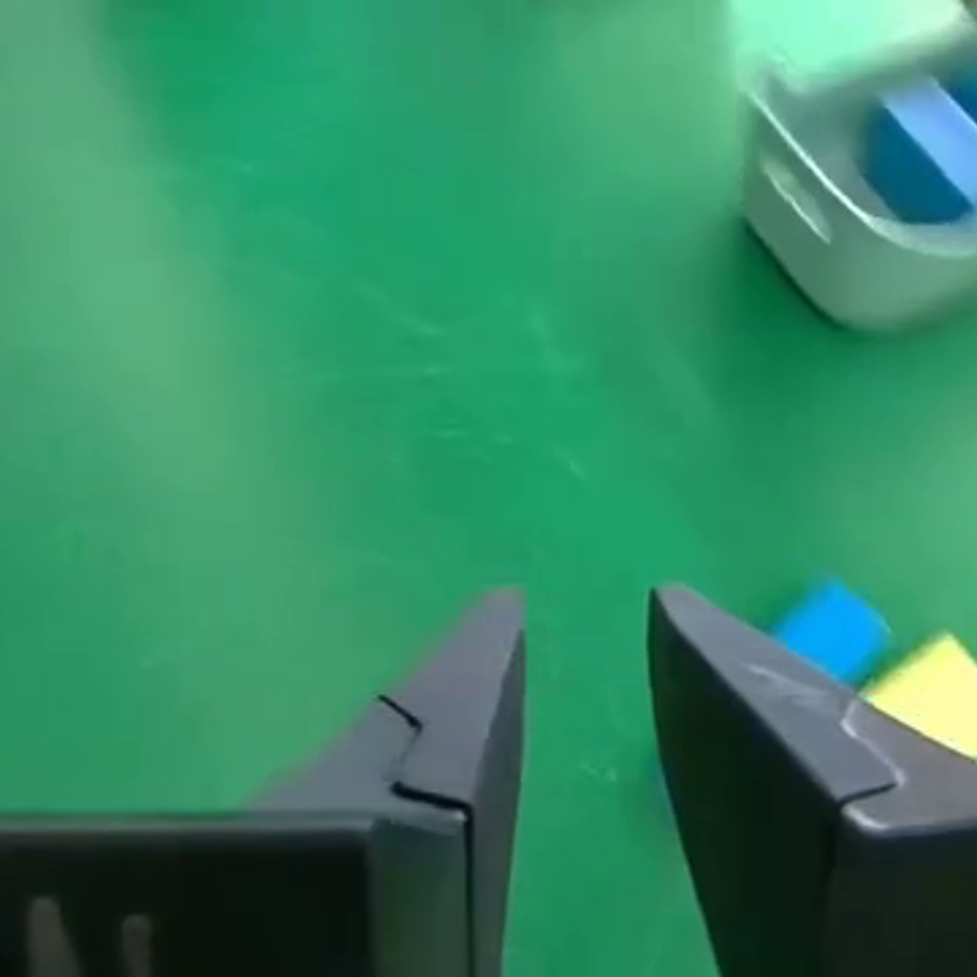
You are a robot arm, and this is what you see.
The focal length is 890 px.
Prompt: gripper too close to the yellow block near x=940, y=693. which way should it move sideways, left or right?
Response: left

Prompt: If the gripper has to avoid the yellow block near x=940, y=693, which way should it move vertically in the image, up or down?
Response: up

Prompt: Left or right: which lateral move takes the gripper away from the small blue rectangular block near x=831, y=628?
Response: left

